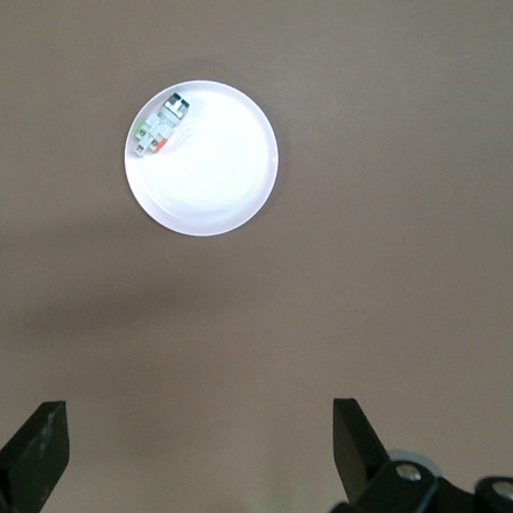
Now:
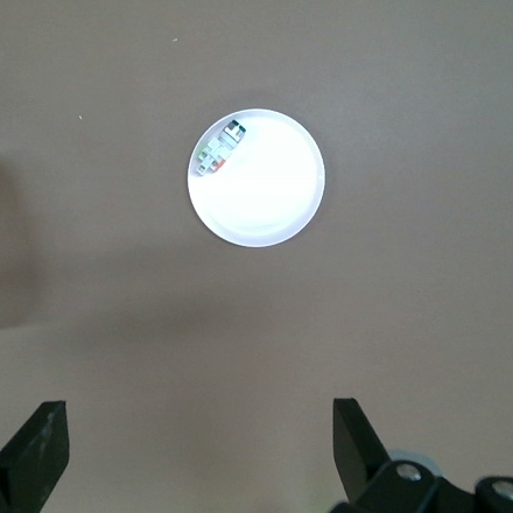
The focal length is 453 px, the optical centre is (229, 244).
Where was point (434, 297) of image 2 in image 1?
[394, 285]
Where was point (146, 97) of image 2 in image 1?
[73, 66]
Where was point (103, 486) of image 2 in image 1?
hidden
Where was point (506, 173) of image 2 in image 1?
[469, 152]
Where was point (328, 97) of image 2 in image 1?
[280, 68]
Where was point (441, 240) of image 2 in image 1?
[401, 225]
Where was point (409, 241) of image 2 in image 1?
[369, 227]
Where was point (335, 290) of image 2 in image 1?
[290, 281]
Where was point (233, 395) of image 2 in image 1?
[184, 396]
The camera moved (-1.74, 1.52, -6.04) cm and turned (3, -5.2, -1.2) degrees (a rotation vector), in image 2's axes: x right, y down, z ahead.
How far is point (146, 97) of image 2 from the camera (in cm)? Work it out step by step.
Same point in image 1: (73, 66)
Lens distortion: small
Without the rotation = (73, 66) rotated by (-3, 5.2, 1.2) degrees = (123, 94)
Disparity in x = 123 − 146 = -23 px
Pixels from centre = 123 − 229 = -106 px
Depth = (focal length × move right − pixels from centre × move ahead) / disparity = (453 × (-1.74) − (-106) × (-6.04)) / (-23) = (-788.22 − 640.24) / (-23) = -1428.46 / (-23) = 62.1 cm
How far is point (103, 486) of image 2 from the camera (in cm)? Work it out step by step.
Same point in image 1: hidden, so can't triangulate
Depth ≈ 70.9 cm
